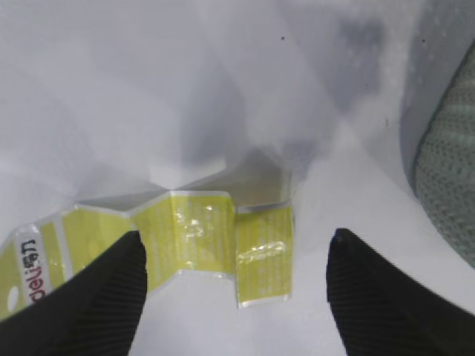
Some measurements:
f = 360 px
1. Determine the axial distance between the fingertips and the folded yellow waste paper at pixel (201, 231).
Approx. 2.6cm.
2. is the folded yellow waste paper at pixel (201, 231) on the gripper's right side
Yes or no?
no
